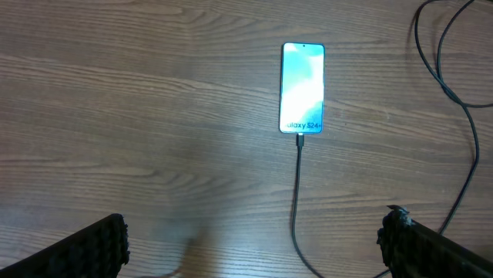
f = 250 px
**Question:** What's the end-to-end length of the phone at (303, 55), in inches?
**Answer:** around 6.1 inches

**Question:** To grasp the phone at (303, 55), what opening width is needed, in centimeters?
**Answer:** Maybe 7.6 centimeters.

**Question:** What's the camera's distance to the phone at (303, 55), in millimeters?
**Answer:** Its depth is about 437 millimeters.

